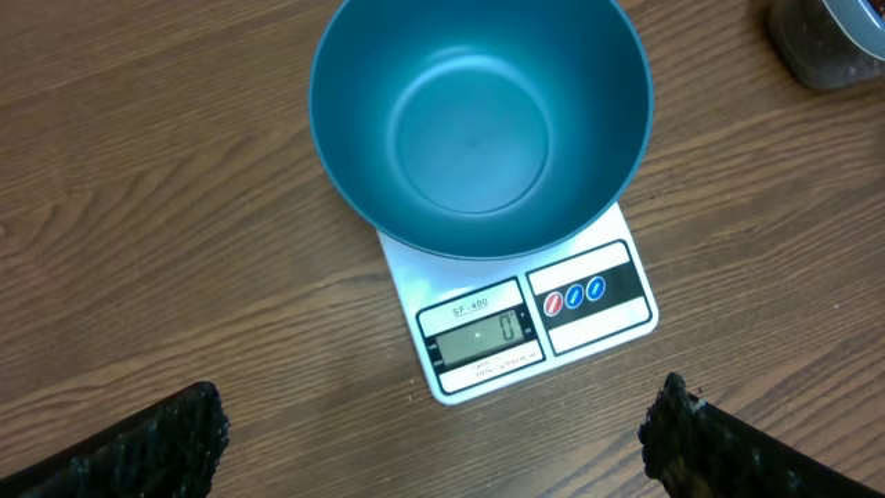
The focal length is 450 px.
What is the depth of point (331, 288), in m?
0.305
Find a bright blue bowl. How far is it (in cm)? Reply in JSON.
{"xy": [484, 96], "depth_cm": 28.6}
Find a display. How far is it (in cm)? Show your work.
Position in the image: (480, 338)
Opposite edges: (440, 350), (519, 324)
Apparent size = √((519 − 440)² + (350 − 324)²) = 83 px
Actual size ≈ 5.2 cm
Depth = focal length × actual size ÷ apparent size = 450 × 5.2 ÷ 83 = 28.2 cm
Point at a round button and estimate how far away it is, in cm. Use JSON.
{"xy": [598, 282], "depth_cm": 28.5}
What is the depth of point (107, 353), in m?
0.298
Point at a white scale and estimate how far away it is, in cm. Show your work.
Position in the image: (512, 317)
Opposite edges: (408, 322), (633, 245)
Apparent size = √((633 − 408)² + (322 − 245)²) = 238 px
Actual size ≈ 15.2 cm
Depth = focal length × actual size ÷ apparent size = 450 × 15.2 ÷ 238 = 28.7 cm
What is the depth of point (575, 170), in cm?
26.5
